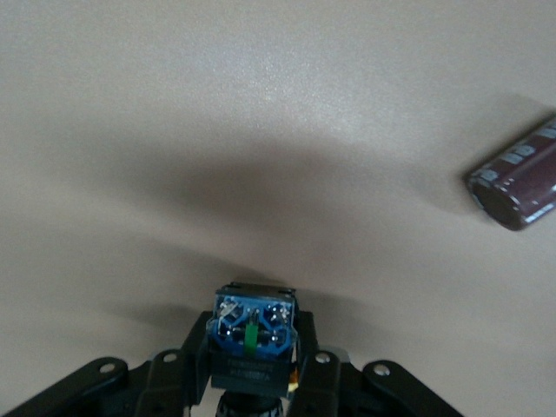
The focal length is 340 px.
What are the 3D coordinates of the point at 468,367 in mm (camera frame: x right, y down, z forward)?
(98, 82, 173)

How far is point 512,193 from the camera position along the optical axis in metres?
0.13

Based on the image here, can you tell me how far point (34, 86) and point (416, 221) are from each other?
7.15 inches

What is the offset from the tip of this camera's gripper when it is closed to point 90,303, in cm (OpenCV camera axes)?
(-8.4, -1.3, 0.3)

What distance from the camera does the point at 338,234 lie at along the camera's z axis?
0.16 meters

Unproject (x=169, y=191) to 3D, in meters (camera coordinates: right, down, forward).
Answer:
(-0.051, -0.008, 0.155)

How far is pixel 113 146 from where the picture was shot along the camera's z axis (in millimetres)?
151

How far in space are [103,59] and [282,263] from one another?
0.12m

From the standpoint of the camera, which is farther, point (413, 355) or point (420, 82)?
point (413, 355)

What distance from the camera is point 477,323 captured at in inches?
6.61

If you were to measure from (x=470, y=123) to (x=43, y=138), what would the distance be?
0.19m

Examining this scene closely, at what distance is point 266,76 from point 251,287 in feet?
0.31

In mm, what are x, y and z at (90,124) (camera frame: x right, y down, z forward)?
(-84, -38, 149)

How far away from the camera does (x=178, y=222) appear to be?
0.16 m

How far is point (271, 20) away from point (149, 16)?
0.05 m

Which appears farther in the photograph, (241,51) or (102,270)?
(102,270)

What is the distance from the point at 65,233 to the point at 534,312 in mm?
233

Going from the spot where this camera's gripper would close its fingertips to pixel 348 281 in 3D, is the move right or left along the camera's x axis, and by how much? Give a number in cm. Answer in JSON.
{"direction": "right", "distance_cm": 4.4}

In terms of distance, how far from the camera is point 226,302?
14.4 centimetres

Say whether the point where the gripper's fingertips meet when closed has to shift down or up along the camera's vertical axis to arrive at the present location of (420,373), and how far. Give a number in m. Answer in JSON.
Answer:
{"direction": "down", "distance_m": 0.026}

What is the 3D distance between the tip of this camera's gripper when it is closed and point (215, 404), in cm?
5.4

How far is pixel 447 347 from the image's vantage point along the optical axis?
17.1cm

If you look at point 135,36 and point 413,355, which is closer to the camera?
point 135,36

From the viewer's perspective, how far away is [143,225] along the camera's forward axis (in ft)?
0.52

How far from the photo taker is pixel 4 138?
0.15 metres
